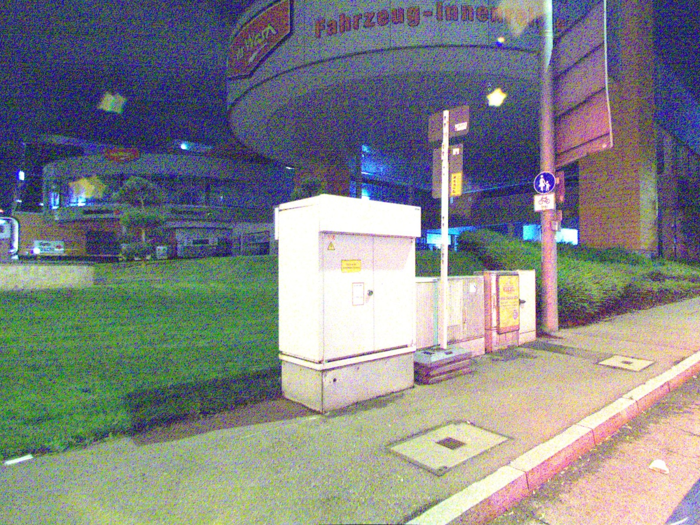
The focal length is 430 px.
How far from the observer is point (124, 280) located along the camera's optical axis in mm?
8827

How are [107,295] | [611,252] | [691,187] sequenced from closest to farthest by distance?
[107,295] → [611,252] → [691,187]

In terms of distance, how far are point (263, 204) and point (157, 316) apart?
48.4 metres

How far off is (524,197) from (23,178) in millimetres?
58673

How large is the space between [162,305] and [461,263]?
9357 millimetres

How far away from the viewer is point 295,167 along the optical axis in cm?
4984

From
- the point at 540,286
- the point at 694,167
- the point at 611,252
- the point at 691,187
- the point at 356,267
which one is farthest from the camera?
the point at 694,167

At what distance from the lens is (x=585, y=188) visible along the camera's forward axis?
83.2 feet

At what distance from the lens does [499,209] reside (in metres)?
45.4

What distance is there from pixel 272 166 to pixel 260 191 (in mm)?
3476

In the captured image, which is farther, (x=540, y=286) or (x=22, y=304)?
(x=540, y=286)

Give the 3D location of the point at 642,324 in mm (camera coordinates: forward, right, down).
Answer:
(8758, 6073, 1243)

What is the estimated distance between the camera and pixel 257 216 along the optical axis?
52.7 m

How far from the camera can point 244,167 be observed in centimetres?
5178

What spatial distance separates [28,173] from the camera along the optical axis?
54.5 meters

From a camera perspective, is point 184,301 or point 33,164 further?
point 33,164

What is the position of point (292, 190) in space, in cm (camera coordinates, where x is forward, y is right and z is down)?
(1359, -178, -215)

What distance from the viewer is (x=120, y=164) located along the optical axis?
159ft

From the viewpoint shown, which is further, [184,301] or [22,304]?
[184,301]

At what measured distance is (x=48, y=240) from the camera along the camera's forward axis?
55502mm

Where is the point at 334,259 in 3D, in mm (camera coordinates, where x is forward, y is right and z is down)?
(4000, -144, -30)

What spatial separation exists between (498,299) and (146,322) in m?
4.97

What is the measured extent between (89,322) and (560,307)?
829 cm
